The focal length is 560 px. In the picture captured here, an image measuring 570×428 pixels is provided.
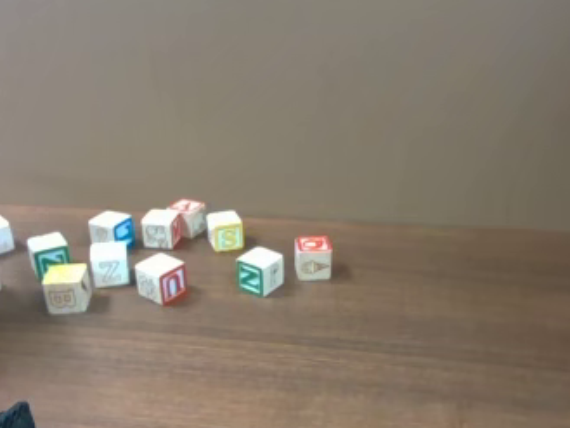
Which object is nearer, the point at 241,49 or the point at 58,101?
the point at 241,49

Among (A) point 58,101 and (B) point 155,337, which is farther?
(A) point 58,101

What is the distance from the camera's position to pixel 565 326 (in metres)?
0.443

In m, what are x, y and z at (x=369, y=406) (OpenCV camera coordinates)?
(0.056, 0.126, 0.363)

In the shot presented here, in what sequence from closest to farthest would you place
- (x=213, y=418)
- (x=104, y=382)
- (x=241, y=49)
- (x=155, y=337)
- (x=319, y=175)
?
(x=213, y=418), (x=104, y=382), (x=155, y=337), (x=241, y=49), (x=319, y=175)

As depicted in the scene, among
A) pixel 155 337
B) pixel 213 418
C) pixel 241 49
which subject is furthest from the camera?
pixel 241 49

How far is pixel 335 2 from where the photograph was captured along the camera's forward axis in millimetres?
545

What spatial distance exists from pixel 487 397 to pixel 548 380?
0.051 metres

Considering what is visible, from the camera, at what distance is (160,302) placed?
47.3cm

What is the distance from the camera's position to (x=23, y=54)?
60.5 centimetres

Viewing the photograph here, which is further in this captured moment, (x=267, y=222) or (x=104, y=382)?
(x=267, y=222)

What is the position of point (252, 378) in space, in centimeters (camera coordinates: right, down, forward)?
(-2.2, 11.5, 38.9)

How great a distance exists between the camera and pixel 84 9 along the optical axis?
0.577m

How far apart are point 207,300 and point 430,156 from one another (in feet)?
0.926

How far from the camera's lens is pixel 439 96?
1.864 ft

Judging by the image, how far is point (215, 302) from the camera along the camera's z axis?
48.0 cm

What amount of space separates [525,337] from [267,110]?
335mm

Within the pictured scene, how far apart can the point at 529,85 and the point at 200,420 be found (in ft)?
1.446

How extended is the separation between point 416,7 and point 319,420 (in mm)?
391

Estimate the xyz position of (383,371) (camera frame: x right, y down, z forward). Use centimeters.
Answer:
(7.1, 11.2, 39.4)

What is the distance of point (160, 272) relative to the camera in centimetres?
46.5

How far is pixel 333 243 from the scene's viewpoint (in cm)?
58.2

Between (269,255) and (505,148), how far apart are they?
0.279 meters
